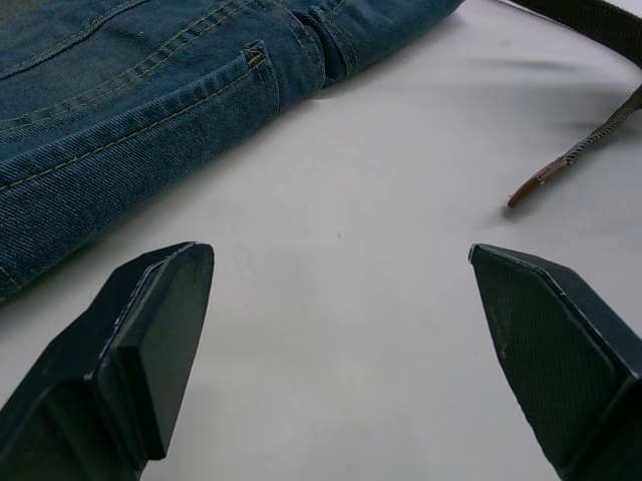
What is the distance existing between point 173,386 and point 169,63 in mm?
211

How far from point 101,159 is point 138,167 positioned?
16mm

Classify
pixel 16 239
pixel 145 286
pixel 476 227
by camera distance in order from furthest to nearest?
pixel 476 227, pixel 16 239, pixel 145 286

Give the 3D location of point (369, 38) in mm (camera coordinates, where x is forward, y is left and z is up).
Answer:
(280, -35, 144)

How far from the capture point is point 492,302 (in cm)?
9.2

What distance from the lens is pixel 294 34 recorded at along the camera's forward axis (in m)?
0.250

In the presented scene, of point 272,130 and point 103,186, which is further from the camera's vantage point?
point 272,130

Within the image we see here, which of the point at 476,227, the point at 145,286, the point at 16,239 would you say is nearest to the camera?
the point at 145,286

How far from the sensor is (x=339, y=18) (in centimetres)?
26.8

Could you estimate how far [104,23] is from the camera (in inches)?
10.03

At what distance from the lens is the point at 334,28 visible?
0.264 metres

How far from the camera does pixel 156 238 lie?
19.1cm

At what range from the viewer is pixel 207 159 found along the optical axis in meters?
0.216

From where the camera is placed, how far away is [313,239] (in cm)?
20.0

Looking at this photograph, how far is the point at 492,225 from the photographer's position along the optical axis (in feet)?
0.709

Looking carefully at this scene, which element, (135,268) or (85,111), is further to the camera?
(85,111)

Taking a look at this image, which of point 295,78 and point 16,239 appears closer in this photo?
point 16,239

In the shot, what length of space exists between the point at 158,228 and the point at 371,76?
0.193 m

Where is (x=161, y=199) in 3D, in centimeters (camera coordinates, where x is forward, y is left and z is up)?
(20.5, 8.3, 2.1)

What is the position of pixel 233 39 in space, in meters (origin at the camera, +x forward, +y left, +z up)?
(0.238, 0.053, 0.122)

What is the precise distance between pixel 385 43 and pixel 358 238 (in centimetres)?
17.5

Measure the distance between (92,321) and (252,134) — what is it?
7.69 inches

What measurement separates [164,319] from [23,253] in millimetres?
124
